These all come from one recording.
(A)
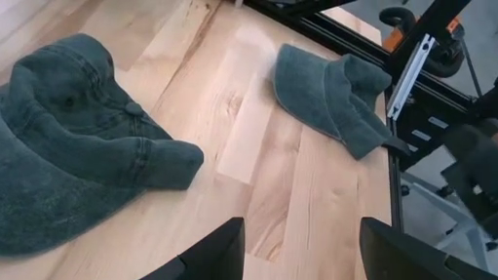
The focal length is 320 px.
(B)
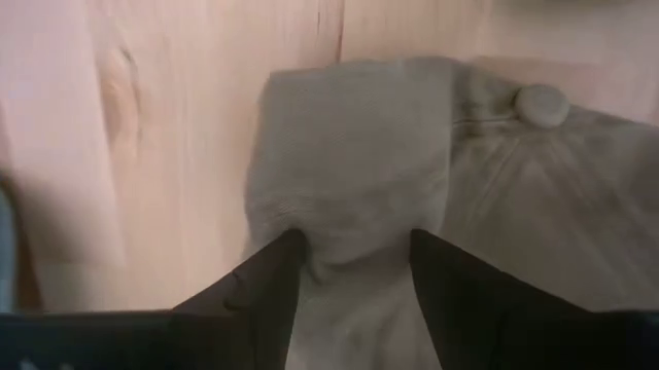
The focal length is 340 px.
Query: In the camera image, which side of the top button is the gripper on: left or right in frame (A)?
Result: right
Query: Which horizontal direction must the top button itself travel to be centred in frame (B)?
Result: left
